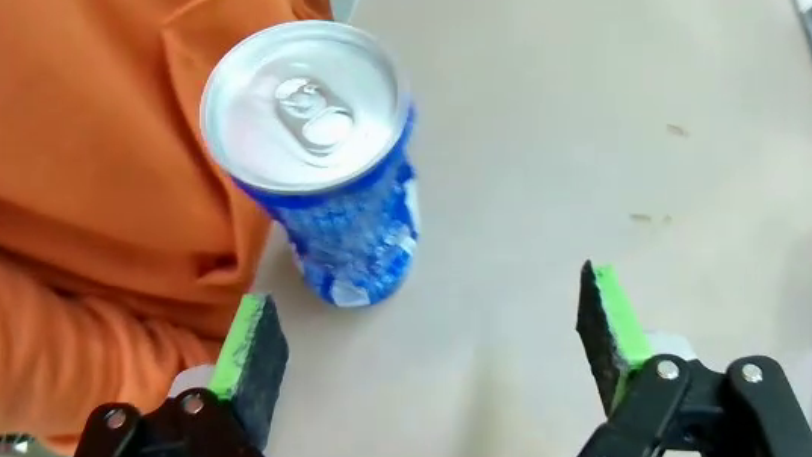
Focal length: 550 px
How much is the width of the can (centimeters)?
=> 4.5cm
